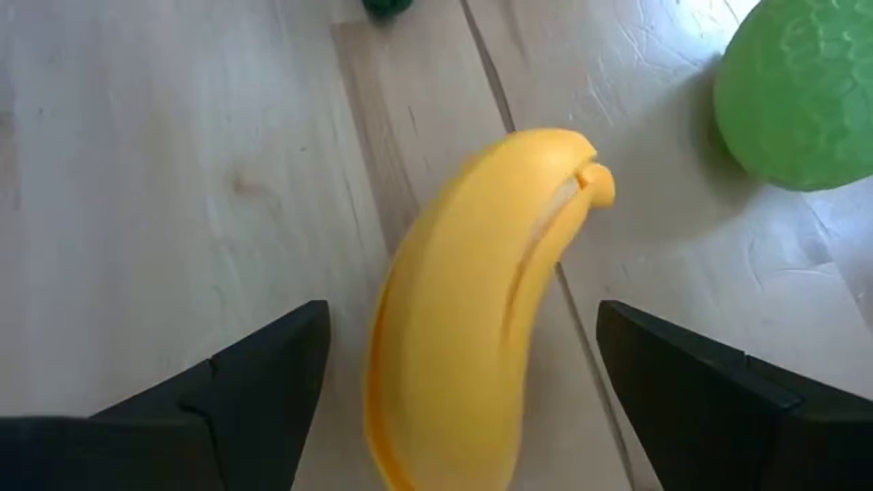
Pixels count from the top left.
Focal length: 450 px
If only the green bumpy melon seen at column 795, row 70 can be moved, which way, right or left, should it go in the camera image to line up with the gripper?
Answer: left
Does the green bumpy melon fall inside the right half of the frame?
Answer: yes
